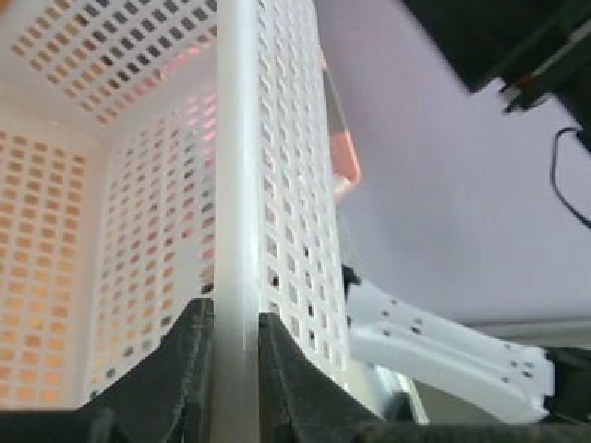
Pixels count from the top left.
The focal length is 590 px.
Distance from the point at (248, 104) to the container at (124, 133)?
0.16 metres
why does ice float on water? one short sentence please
ice is less dense than liquid water.
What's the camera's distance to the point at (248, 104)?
0.16 metres
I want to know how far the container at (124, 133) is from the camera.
0.30 metres
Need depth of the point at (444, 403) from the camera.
0.77 metres
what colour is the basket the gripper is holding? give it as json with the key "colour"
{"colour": "white"}
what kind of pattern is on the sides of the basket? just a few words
rows of small holes
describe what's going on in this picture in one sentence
a dark gripper is closed around the rim of a plastic basket, with a robot arm and a plain wall in the background.
